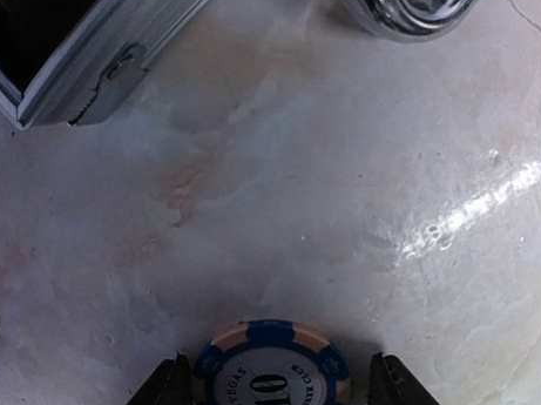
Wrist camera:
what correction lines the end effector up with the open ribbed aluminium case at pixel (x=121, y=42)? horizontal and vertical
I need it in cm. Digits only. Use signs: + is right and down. [-2.6, -7.9]
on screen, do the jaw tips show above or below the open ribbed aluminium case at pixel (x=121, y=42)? below
